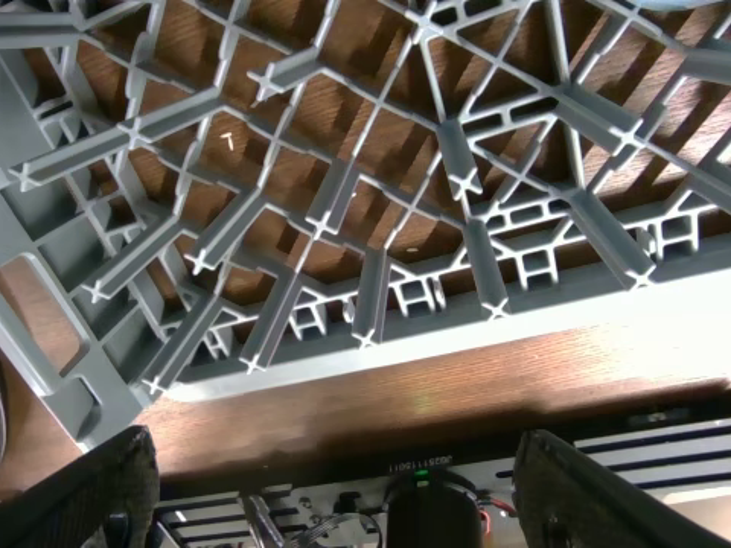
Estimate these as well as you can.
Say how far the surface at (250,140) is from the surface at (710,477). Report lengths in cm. 34.7 cm.
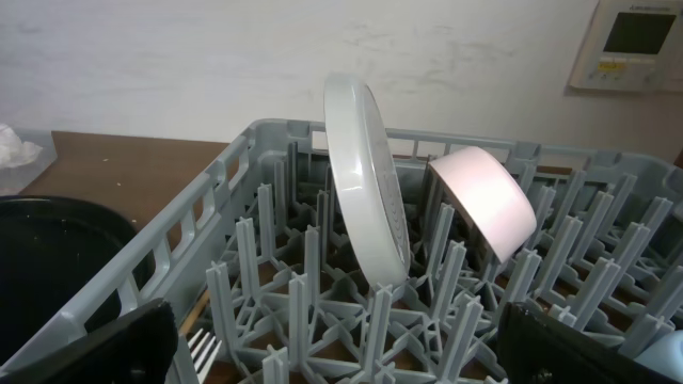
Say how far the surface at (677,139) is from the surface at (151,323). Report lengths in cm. 74.6 cm.
